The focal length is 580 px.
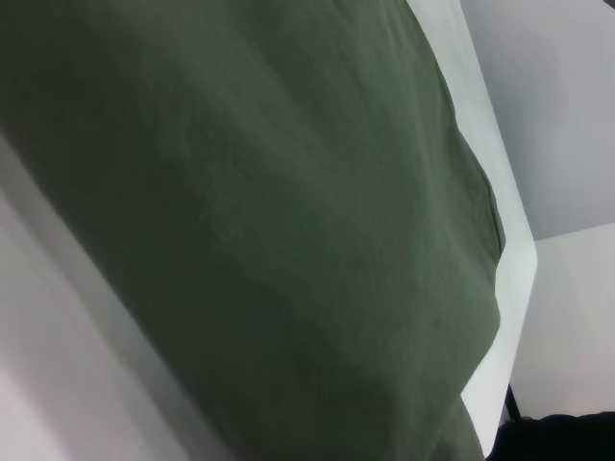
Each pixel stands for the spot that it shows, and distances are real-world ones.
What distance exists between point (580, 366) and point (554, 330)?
18.2 cm

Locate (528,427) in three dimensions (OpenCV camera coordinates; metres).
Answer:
(0.445, 0.378, 1.159)

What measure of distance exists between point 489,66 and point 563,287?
1986 millimetres

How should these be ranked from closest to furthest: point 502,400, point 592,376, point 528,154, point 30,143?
point 30,143 → point 502,400 → point 528,154 → point 592,376

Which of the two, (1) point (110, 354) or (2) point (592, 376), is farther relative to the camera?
(2) point (592, 376)

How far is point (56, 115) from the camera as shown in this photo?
5.76 inches

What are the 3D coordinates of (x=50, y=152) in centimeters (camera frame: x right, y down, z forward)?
(-6.2, -2.0, 14.5)

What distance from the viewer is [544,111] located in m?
0.70

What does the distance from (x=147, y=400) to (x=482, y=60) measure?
2.211 ft

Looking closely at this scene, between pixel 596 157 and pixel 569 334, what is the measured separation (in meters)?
2.05

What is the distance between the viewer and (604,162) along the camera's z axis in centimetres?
68.6

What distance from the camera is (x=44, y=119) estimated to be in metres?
0.14

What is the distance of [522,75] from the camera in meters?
0.70

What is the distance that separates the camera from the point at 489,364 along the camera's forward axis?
0.42 m

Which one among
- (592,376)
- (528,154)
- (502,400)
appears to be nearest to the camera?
(502,400)

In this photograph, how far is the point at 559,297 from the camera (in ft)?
8.12

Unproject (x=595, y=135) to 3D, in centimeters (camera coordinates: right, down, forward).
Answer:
(33.9, -11.5, 68.2)

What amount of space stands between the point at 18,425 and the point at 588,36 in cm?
71.6

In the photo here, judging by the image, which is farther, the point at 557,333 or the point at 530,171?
the point at 557,333

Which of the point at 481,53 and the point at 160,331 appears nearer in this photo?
the point at 160,331

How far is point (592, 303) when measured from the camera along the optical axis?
242.3cm

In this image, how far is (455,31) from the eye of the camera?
61.4 cm

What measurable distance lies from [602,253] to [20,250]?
2.55 metres
